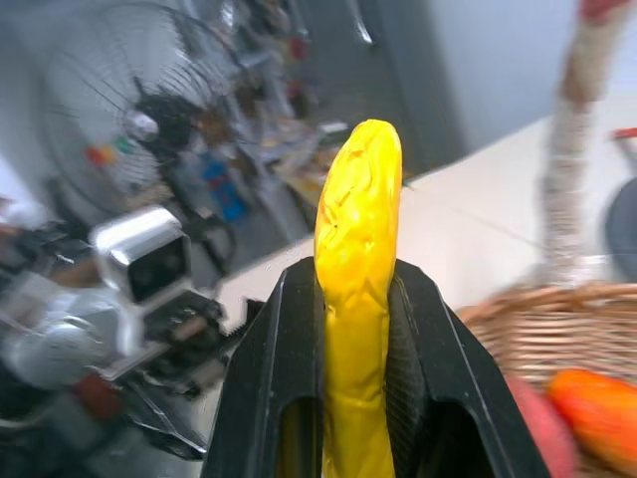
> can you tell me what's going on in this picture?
a black gripper is holding a long yellow object over a pale tabletop, with a wicker basket holding red and orange items on the right and a blurry fan and other equipment behind on the left.
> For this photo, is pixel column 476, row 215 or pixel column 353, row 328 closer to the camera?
pixel column 353, row 328
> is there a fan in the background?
yes, there's a fan at the upper left.
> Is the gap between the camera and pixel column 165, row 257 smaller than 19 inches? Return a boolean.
true
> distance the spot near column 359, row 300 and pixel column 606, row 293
around 8.6 inches
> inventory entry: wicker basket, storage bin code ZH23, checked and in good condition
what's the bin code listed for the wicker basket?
ZH23
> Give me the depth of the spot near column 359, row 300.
around 2.8 inches
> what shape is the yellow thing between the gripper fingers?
long and narrow with a rounded tip
